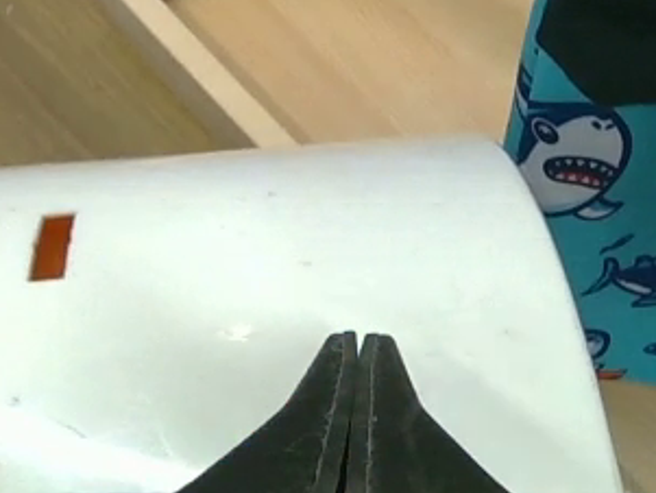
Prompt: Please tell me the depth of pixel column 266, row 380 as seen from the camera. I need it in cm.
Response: About 16.1 centimeters.

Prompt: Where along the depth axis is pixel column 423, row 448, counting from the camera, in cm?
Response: I'd estimate 9.3 centimeters.

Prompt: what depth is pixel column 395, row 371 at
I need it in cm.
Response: Approximately 12.4 centimeters.

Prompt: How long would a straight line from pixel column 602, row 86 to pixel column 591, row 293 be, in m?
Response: Straight line: 0.189 meters.

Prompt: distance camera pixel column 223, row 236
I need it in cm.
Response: Pixel column 223, row 236 sits about 18.3 centimeters away.

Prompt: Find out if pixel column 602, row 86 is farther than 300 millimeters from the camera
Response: No

